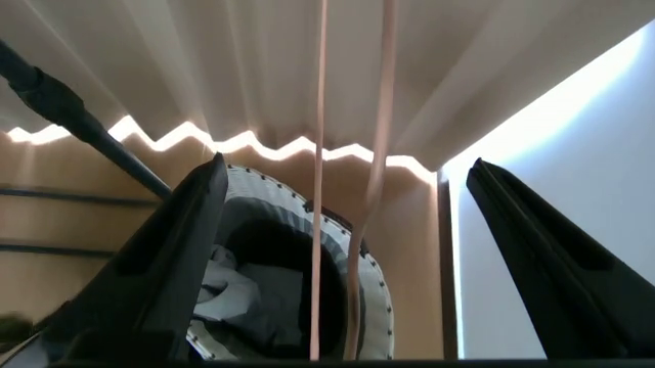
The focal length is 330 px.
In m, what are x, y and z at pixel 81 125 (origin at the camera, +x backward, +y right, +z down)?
(-0.285, -0.214, -0.052)

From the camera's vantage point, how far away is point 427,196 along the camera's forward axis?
105.7cm

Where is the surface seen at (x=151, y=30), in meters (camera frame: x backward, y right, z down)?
(-0.591, -0.315, -0.280)

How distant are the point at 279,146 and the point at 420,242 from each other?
52.7 centimetres

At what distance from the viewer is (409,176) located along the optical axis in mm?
1061

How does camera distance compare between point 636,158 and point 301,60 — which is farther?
point 301,60

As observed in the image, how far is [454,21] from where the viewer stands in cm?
57.0

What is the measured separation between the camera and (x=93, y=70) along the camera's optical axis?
0.70m

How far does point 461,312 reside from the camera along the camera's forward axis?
91.0cm

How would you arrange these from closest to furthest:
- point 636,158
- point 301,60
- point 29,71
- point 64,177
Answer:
point 29,71 < point 636,158 < point 301,60 < point 64,177

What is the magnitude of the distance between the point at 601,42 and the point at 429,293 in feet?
2.39

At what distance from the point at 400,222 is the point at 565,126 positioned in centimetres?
51.3

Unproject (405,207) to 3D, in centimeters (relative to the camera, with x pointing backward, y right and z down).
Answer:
(-104.3, 25.2, 7.0)

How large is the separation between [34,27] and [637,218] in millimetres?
1054

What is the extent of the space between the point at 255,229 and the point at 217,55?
1.305 feet

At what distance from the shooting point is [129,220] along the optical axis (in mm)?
910

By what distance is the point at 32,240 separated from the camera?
0.87 m

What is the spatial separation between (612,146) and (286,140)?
2.540 feet

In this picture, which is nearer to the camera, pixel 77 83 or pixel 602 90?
pixel 602 90

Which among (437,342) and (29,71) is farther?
(437,342)

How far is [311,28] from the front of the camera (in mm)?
592

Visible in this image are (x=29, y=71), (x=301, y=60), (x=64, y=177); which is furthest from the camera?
(x=64, y=177)

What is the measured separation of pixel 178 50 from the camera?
2.139ft
